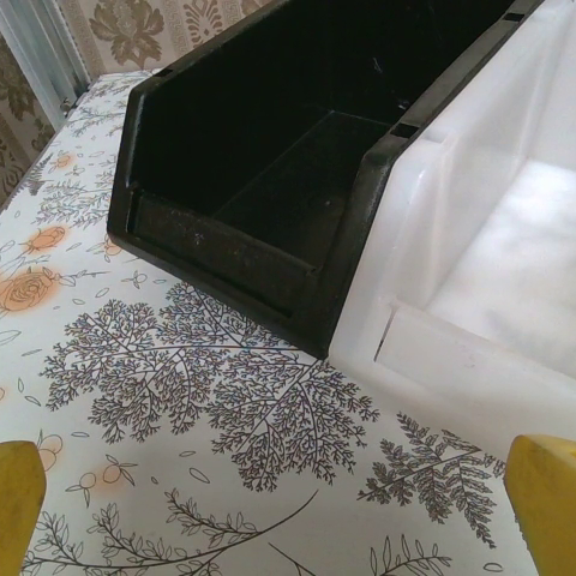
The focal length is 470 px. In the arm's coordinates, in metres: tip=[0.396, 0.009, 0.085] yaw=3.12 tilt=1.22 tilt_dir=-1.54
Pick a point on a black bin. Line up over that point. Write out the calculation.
Black bin: at (261, 181)
Where the gripper would land: (306, 553)
Error right in the picture ~ -0.012 m
Error up in the picture ~ 0.190 m
Picture right, in the arm's axes = (cos(yaw), sin(yaw)) = (cos(3.12), sin(3.12)) = (-1.000, 0.022)
Picture up, in the arm's axes = (-sin(yaw), cos(yaw)) = (-0.022, -1.000)
Move = error right * picture right + error up * picture up = -0.012 * (-1.000, 0.022) + 0.190 * (-0.022, -1.000) = (0.008, -0.190) m
Goal = tip + move = (0.396, 0.009) + (0.008, -0.190) = (0.404, -0.181) m
Length of the move = sqrt(0.008**2 + (-0.190)**2) = 0.190 m
Lined up before the move (within 0.02 m)? 0.190 >= 0.02, so no
